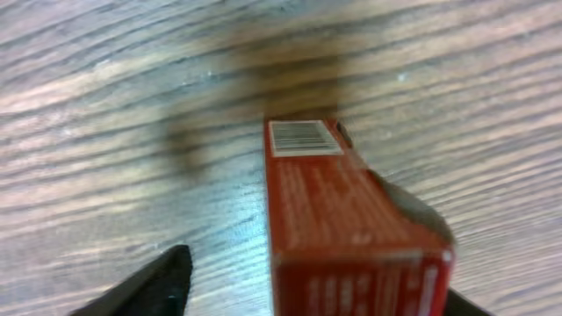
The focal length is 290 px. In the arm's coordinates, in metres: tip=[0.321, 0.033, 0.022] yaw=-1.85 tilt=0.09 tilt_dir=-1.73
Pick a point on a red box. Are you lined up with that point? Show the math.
Red box: at (362, 258)
Going straight down, the gripper lands at: (272, 208)
Gap right in the image ≈ 0.010 m
Gap up in the image ≈ 0.037 m (as if seen from straight overhead; perspective puts the point's pixel below the landing spot)
Image right, in the arm's axes = (cos(yaw), sin(yaw)) = (cos(-1.85), sin(-1.85)) = (-0.276, -0.961)
Image up, in the arm's axes = (-sin(yaw), cos(yaw)) = (0.961, -0.276)
Move = gap right × image right + gap up × image up = 0.010 × (-0.276, -0.961) + 0.037 × (0.961, -0.276) = (0.033, -0.020) m
Goal = tip + move = (0.321, 0.033) + (0.033, -0.020) = (0.354, 0.013) m
Length of the move = √(0.033² + (-0.020)²) = 0.039 m
Lined up (within 0.02 m)? 0.039 ≥ 0.02, so no
